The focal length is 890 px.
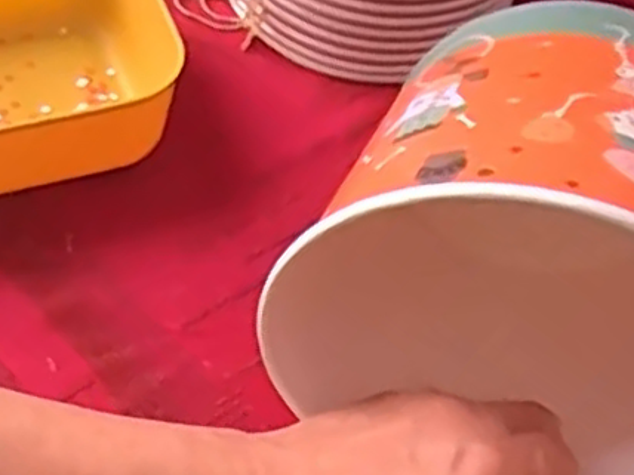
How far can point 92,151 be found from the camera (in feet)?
1.432

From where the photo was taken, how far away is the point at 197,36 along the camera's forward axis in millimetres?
512

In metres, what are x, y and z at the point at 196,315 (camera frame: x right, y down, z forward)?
(-0.057, 0.036, 0.400)

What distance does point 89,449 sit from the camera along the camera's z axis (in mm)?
293

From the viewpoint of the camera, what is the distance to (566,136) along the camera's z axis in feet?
0.937

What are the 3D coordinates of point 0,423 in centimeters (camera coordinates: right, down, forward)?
(-11.2, 6.6, 29.5)

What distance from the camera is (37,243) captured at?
1.327 feet

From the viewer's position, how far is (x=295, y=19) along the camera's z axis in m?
0.498

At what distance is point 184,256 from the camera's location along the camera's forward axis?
16.58 inches

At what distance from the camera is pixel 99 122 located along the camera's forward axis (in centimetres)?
43.7

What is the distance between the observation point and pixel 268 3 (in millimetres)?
499

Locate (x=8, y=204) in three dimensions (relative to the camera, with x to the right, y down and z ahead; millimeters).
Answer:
(-151, -16, 413)
